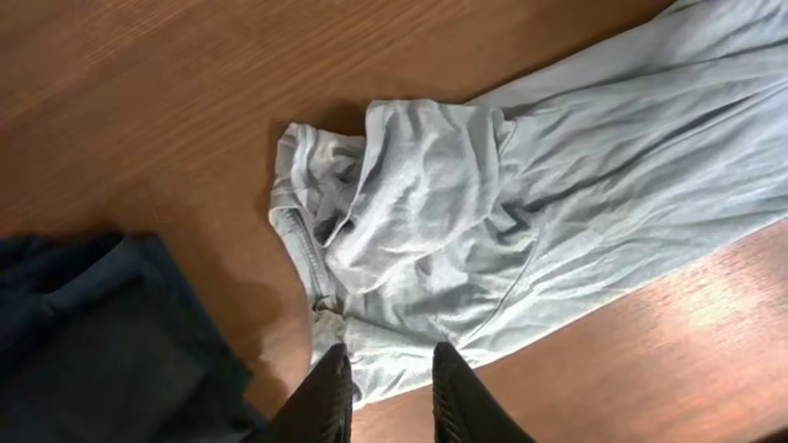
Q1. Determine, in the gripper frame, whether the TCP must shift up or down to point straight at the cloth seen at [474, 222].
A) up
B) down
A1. B)

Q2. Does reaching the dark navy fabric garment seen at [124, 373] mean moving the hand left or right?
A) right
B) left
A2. B)

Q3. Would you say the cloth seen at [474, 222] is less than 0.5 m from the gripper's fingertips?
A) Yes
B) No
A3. A)

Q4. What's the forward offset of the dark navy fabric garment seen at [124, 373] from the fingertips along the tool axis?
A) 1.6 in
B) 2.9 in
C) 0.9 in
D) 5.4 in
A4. D)

